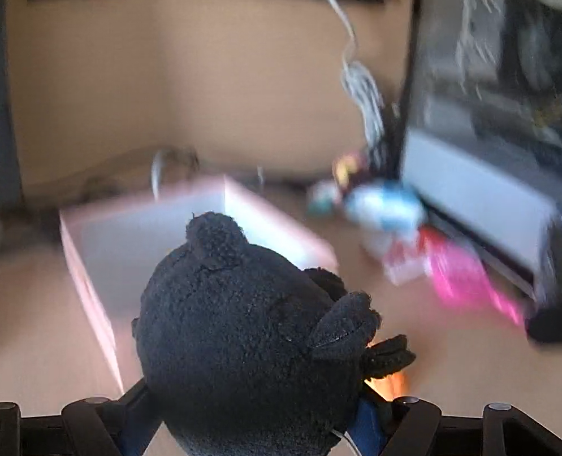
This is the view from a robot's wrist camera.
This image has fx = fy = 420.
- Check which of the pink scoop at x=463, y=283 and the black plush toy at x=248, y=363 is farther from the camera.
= pink scoop
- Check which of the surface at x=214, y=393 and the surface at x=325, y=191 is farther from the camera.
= surface at x=325, y=191
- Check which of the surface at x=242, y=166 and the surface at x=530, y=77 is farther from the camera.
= surface at x=242, y=166
